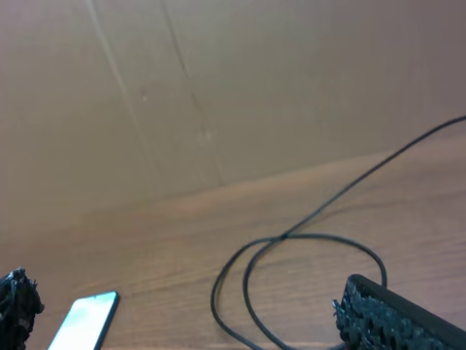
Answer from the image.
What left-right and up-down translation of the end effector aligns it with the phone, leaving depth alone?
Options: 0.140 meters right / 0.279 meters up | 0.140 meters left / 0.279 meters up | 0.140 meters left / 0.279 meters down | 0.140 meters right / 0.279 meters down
0.140 meters left / 0.279 meters down
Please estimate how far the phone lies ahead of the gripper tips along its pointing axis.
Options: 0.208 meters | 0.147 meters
0.208 meters
